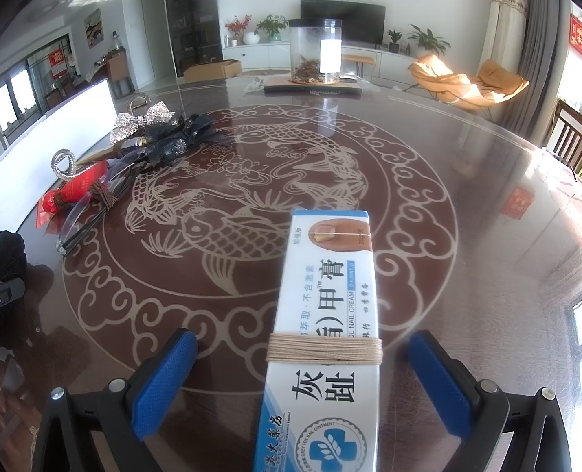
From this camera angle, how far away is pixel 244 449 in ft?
0.257

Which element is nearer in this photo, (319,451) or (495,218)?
(319,451)

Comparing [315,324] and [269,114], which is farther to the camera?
[269,114]

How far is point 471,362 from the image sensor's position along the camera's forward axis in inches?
3.76

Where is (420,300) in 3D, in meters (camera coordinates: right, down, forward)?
(0.073, 0.035, 0.124)

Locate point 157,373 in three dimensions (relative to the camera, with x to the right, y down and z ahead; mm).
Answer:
(-49, 49, 72)

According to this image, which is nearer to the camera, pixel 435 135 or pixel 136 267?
pixel 136 267

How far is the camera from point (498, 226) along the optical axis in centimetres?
16.1

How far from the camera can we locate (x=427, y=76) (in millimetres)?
1330

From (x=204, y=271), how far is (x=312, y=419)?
103 mm

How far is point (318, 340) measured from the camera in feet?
0.288

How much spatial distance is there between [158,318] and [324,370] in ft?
0.317

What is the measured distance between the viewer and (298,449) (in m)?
0.061

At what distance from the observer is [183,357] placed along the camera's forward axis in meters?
0.094

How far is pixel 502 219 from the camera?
16.7 cm

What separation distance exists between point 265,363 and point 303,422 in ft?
0.138

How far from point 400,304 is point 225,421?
108 millimetres

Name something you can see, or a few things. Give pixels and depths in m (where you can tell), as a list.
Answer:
- glossy table [439,176]: 0.204 m
- clear jar [316,52]
